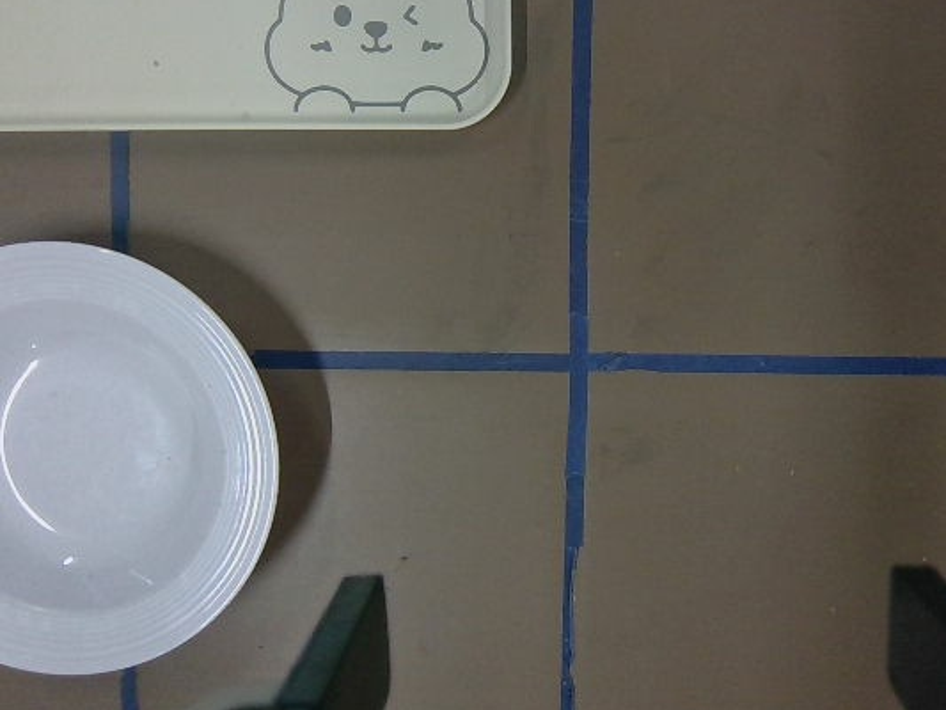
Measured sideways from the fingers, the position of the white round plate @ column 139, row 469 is 24 cm left.
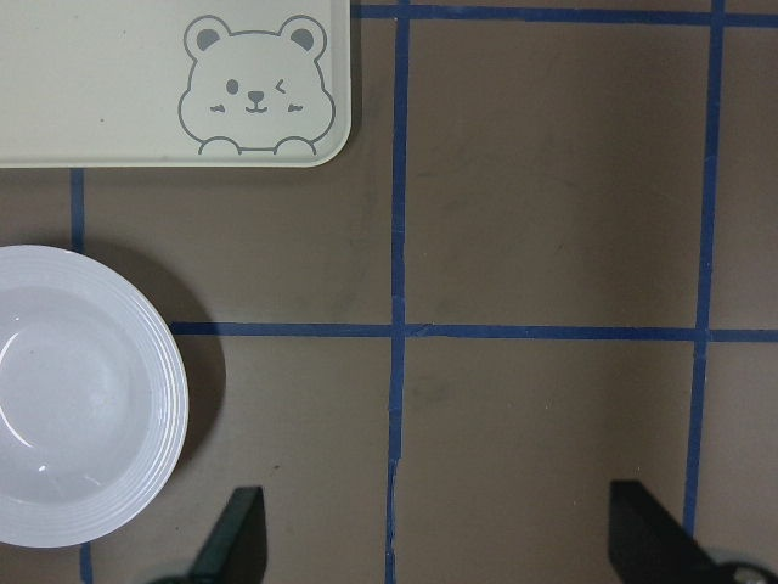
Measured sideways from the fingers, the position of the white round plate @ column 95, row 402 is 24 cm left.
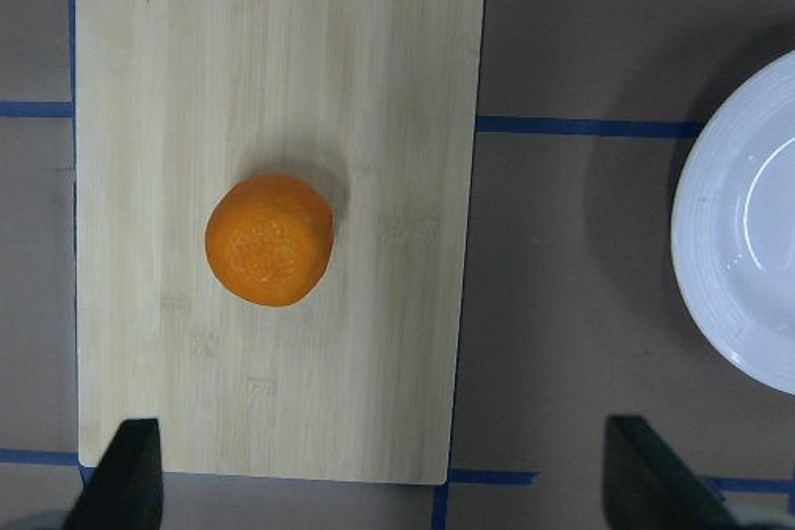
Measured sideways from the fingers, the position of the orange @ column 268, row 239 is 4 cm left.
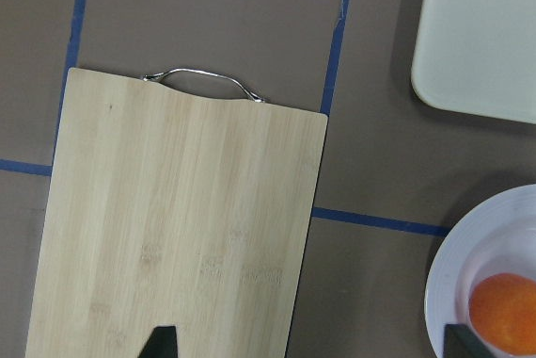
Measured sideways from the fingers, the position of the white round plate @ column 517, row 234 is 23 cm right.
